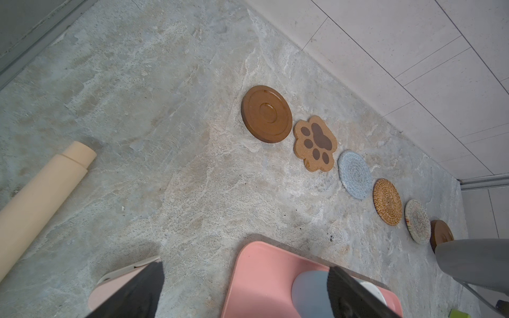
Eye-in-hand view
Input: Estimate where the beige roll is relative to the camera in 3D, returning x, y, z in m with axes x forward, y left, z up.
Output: (0.185, 0.194, -0.005)
